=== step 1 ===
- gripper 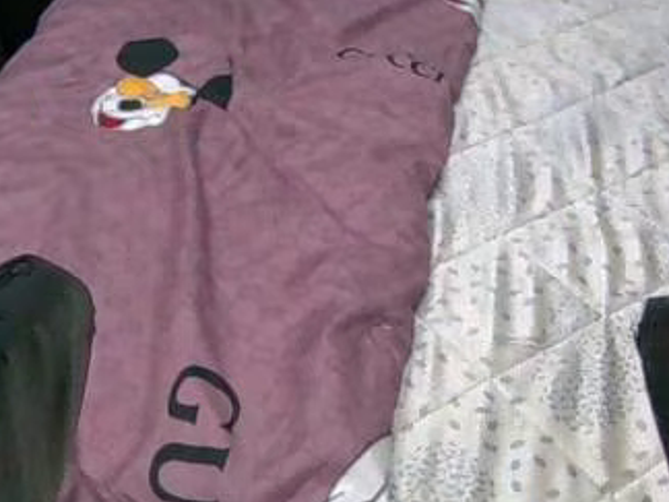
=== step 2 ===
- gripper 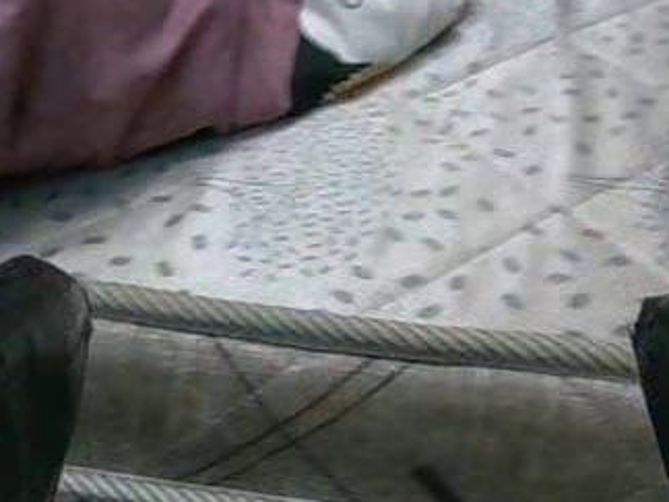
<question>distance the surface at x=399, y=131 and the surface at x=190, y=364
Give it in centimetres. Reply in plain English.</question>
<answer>The surface at x=399, y=131 and the surface at x=190, y=364 sit about 14.3 cm from each other.</answer>
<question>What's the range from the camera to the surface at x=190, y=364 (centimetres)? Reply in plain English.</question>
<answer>The range from the camera to the surface at x=190, y=364 is 27.9 cm.</answer>
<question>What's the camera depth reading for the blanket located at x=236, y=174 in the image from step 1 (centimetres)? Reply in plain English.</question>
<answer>Seen from the camera, the blanket located at x=236, y=174 in the image from step 1 lies at a depth of 63.0 cm.</answer>
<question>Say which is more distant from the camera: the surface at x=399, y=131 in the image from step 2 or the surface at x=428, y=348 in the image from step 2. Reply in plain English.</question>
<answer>Checking the surface at x=399, y=131 in the image from step 2 against the surface at x=428, y=348 in the image from step 2, the farther from the camera turns out to be the surface at x=399, y=131 in the image from step 2.</answer>
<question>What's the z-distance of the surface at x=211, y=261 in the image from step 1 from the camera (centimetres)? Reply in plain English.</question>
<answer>The z-distance from the camera to the surface at x=211, y=261 in the image from step 1 is 56.0 cm.</answer>
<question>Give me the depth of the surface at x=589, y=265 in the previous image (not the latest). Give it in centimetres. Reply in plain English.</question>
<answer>The depth at the surface at x=589, y=265 in the previous image (not the latest) is 59.2 cm.</answer>
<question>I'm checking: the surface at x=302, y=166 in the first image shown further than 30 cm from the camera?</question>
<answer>yep</answer>
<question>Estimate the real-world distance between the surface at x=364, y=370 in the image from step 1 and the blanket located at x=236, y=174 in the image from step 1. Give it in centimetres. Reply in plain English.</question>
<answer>The distance from the surface at x=364, y=370 in the image from step 1 to the blanket located at x=236, y=174 in the image from step 1 is 21.1 cm.</answer>
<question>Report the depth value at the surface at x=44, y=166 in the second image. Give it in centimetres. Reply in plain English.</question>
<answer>The camera sees the surface at x=44, y=166 in the second image at a depth of 31.4 cm.</answer>
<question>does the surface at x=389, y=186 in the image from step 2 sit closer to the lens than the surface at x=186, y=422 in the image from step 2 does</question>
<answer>nope</answer>
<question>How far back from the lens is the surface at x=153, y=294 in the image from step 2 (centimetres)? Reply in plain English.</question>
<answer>Seen from the camera, the surface at x=153, y=294 in the image from step 2 lies at a depth of 28.6 cm.</answer>
